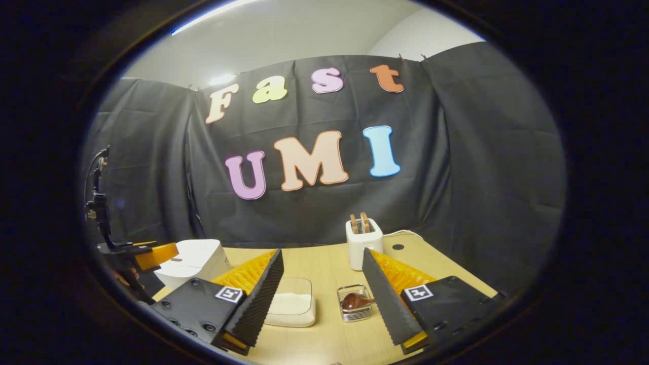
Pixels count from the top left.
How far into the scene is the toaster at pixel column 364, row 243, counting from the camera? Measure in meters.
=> Approximately 0.491 m.
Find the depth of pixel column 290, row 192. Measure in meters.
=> Approximately 0.854 m.
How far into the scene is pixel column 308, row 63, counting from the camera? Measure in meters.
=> Approximately 0.803 m.
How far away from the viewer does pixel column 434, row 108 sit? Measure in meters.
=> Approximately 0.743 m.
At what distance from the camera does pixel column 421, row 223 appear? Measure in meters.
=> Approximately 0.787 m.
